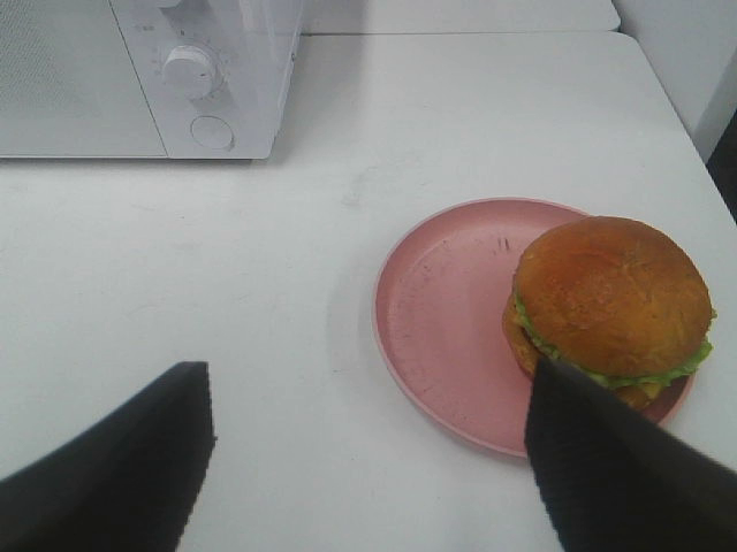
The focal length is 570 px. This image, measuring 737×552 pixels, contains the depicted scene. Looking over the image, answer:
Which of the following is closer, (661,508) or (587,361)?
(661,508)

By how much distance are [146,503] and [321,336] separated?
1.084 feet

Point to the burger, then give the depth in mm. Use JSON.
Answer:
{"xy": [612, 297], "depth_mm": 313}

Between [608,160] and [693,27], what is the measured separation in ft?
0.518

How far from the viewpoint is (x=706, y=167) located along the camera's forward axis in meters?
0.581

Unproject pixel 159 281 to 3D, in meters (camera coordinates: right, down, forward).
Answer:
(-0.165, 0.021, 0.455)

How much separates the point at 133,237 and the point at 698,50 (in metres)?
0.540

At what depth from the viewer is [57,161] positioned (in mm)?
550

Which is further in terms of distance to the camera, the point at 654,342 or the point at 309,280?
the point at 309,280

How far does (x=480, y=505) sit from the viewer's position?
34.0 centimetres

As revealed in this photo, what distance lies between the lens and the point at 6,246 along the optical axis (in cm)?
48.2

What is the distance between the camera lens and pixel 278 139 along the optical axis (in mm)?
565

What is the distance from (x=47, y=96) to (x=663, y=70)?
592mm

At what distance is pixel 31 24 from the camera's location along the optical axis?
1.415 feet

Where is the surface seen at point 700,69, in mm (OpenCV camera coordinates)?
(309, -172, 540)

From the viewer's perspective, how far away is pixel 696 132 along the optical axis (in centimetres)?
55.7

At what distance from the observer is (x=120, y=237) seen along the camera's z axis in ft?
1.594

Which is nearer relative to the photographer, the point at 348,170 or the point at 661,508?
the point at 661,508

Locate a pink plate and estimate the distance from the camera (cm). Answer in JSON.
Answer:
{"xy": [450, 312], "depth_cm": 42.6}
